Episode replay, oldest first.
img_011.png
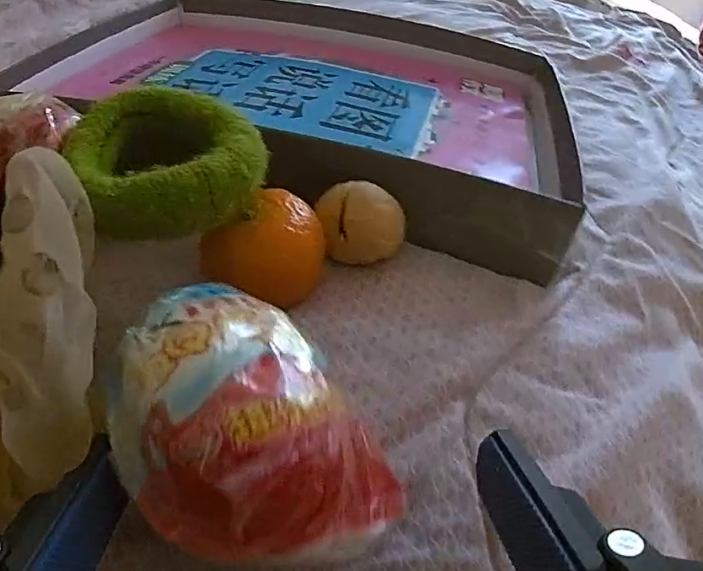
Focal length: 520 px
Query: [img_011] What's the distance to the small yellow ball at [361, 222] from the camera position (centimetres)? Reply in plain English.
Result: The camera is 17.0 centimetres from the small yellow ball at [361, 222].
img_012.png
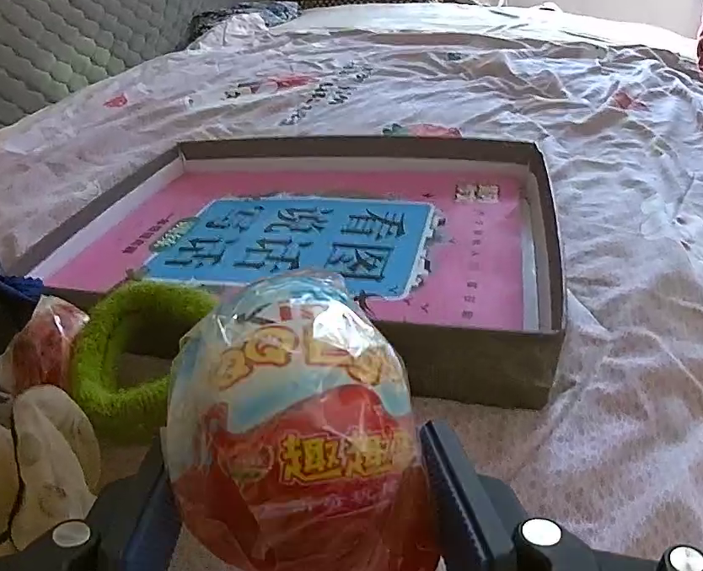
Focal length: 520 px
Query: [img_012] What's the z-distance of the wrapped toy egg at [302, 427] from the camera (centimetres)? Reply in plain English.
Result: Estimated at 8.3 centimetres.
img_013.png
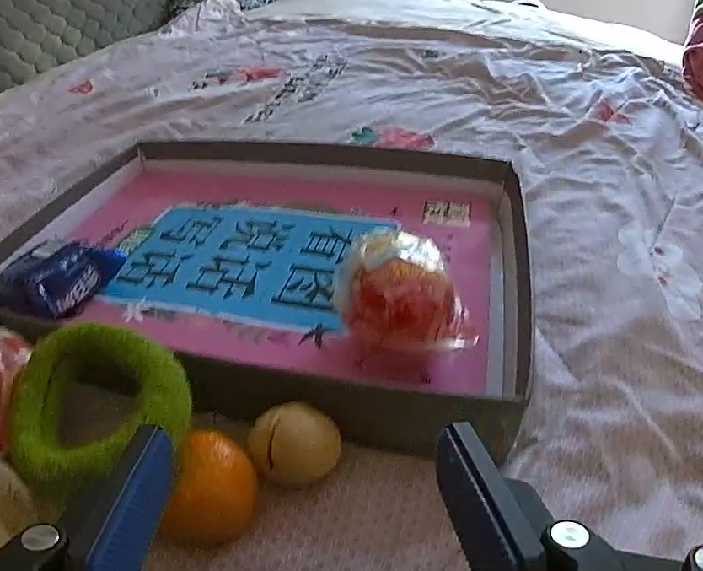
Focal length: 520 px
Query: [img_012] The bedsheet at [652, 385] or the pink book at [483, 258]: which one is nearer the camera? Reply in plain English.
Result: the bedsheet
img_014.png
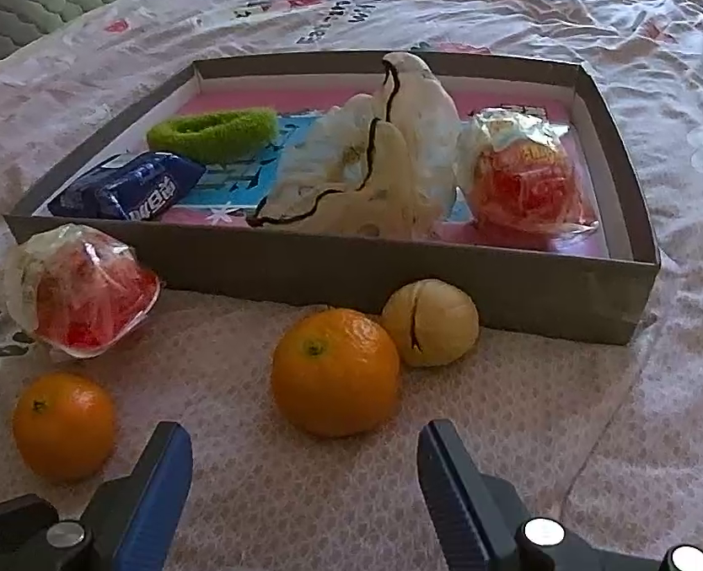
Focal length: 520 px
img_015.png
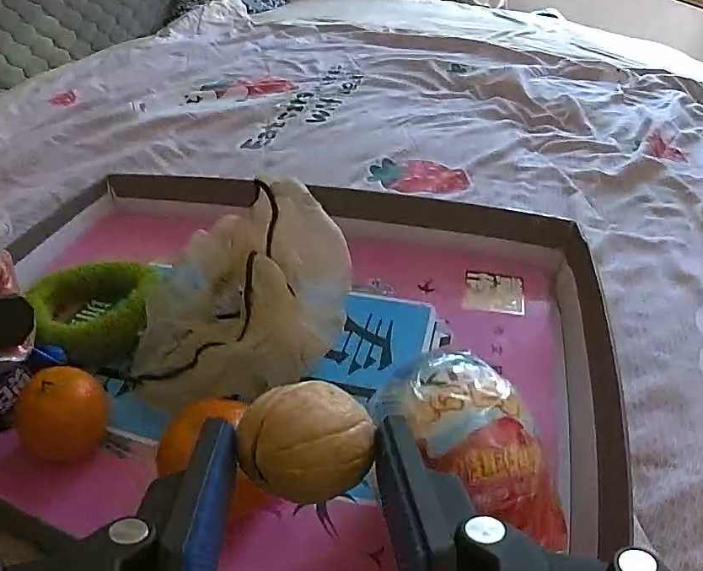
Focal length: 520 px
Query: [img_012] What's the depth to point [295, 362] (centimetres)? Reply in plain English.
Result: I'd estimate 9.0 centimetres.
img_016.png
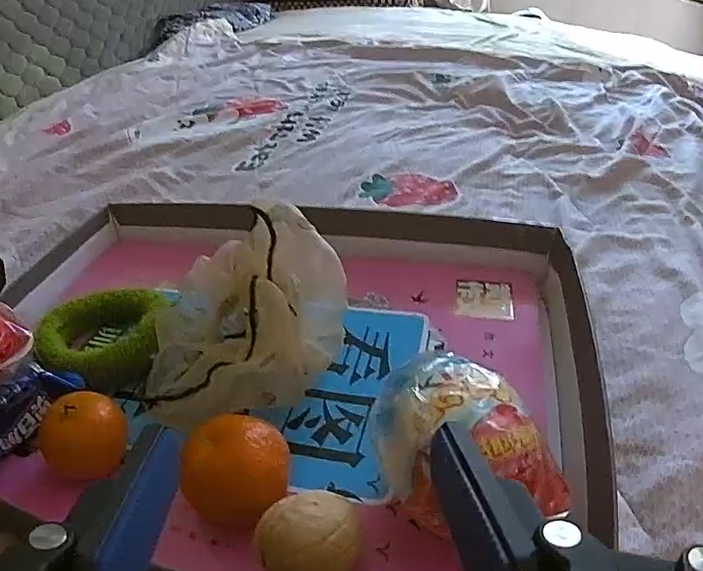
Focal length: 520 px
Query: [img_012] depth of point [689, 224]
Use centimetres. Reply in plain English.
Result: Close to 31.2 centimetres.
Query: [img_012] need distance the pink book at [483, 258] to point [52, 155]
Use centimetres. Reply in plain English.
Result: It's about 48.8 centimetres.
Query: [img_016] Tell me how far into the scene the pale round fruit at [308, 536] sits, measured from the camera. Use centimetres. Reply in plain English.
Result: Depth: 13.6 centimetres.
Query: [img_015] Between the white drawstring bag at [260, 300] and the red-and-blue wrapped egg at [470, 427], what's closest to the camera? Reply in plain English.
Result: The red-and-blue wrapped egg is closer to the camera.
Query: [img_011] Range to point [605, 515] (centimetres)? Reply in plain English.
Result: Depth: 12.3 centimetres.
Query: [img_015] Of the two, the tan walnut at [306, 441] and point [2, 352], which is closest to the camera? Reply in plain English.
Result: Looks like the tan walnut at [306, 441].
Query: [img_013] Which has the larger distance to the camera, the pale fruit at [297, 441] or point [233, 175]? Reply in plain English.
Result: It would be point [233, 175].
